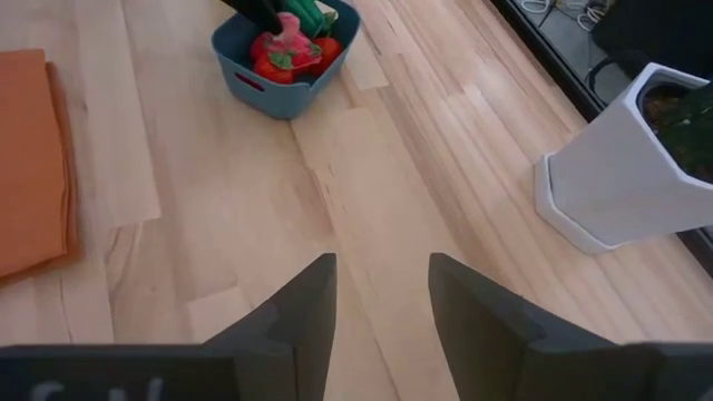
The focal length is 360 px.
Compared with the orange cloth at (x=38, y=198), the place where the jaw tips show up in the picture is lower.
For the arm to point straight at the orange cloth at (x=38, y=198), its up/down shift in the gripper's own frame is 38 millimetres down.
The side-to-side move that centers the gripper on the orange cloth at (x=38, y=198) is 254 millimetres to the left.
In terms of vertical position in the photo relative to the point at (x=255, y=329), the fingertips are further up.
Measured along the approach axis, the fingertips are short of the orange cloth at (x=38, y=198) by 164 millimetres.
